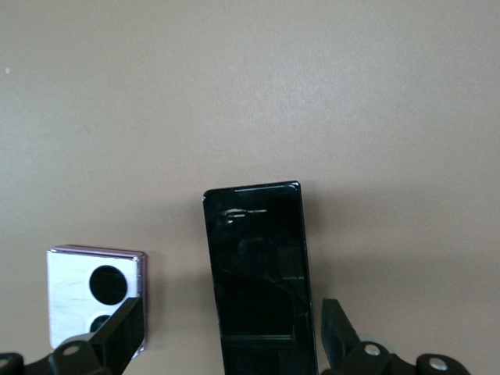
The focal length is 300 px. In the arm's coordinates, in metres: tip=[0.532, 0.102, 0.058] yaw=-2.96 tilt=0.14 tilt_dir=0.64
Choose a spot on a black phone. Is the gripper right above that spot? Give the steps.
Black phone: at (255, 233)
Going straight down, the gripper lands at: (247, 267)
Gap right in the image ≈ 0.006 m
Gap up in the image ≈ 0.024 m
Image right, in the arm's axes = (cos(yaw), sin(yaw)) = (cos(-2.96), sin(-2.96)) = (-0.984, -0.181)
Image up, in the arm's axes = (-sin(yaw), cos(yaw)) = (0.181, -0.984)
Move = gap right × image right + gap up × image up = 0.006 × (-0.984, -0.181) + 0.024 × (0.181, -0.984) = (-0.002, -0.025) m
Goal = tip + move = (0.532, 0.102) + (-0.002, -0.025) = (0.530, 0.077) m
Distance to move = √((-0.002)² + (-0.025)²) = 0.025 m
Lined up (within 0.02 m)? 0.025 ≥ 0.02, so no
